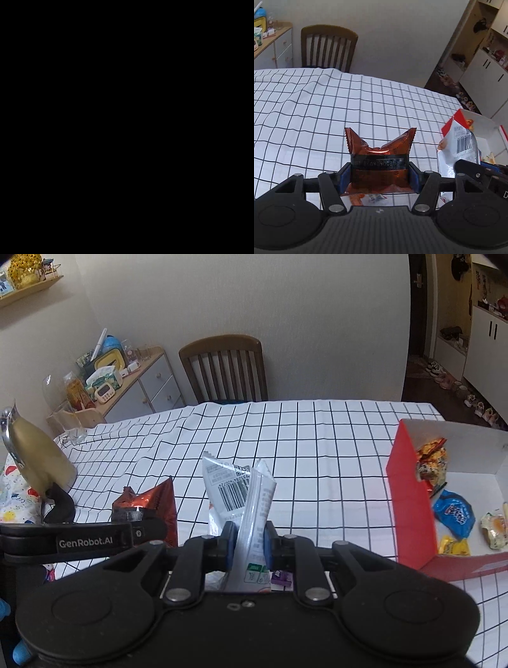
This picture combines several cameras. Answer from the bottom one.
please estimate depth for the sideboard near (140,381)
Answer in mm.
about 823mm

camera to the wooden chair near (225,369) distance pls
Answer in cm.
about 103.1cm

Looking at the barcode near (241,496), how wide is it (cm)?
about 1.5cm

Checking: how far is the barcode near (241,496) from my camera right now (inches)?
about 5.1in

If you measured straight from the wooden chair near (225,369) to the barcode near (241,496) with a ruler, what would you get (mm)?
about 1033mm

